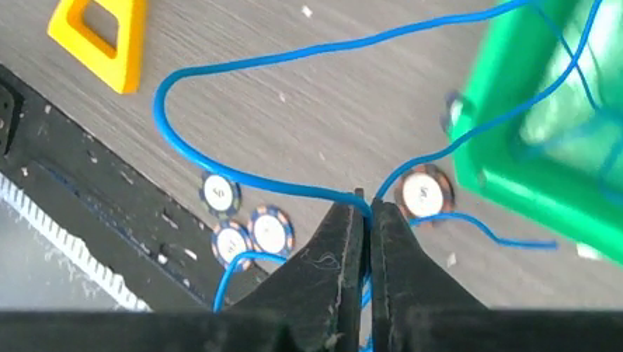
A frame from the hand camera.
I want the one farther from the camera, point x=590, y=68 or point x=487, y=42.
a: point x=590, y=68
b: point x=487, y=42
a

How far off is point x=379, y=159 from whoever took this picture?
a: 26.7 inches
b: 45.9 inches
c: 15.5 inches
d: 9.0 inches
c

Using depth, how far is point x=590, y=68 from point x=397, y=146?
a: 8.8 inches
b: 5.0 inches
b

